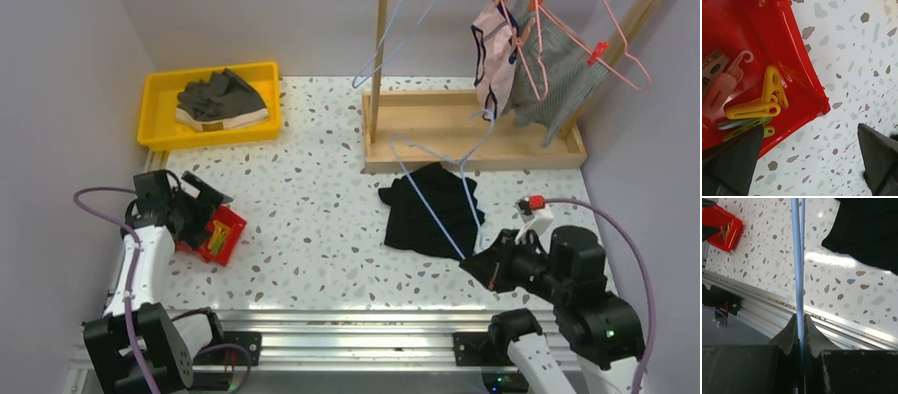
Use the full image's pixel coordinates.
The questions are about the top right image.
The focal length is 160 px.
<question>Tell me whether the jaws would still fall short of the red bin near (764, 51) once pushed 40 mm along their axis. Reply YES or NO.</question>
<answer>YES</answer>
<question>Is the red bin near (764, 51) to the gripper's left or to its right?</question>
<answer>left</answer>
